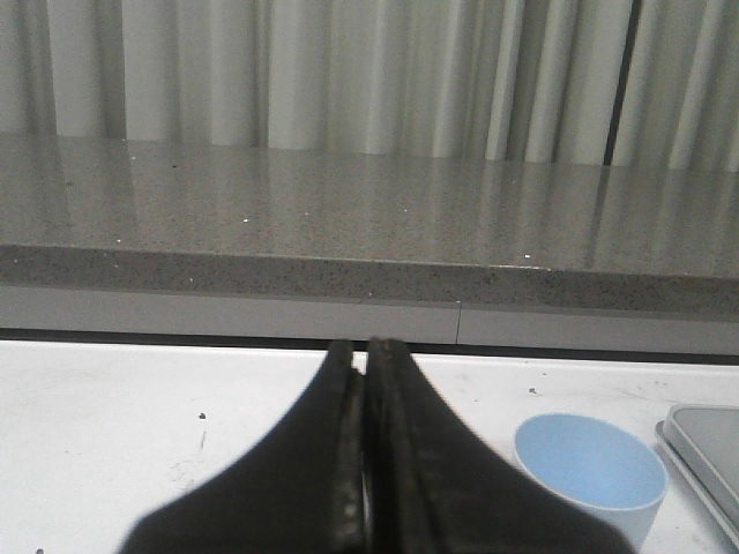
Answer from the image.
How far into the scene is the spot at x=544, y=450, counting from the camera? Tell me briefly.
Somewhere near 34.0 cm.
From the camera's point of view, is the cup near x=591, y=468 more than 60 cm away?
No
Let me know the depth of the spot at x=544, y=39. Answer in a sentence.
The camera is 97.7 cm from the spot at x=544, y=39.
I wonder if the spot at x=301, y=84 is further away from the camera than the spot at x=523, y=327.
Yes
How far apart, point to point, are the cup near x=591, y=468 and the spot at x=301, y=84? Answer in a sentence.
I'd say 83.2 cm.
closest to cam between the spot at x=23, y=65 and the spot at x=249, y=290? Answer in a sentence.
The spot at x=249, y=290 is the nearer one.
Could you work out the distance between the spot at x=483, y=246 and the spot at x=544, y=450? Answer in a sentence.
It comes to 27.1 cm.
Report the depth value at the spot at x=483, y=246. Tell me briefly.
About 58.1 cm from the camera.
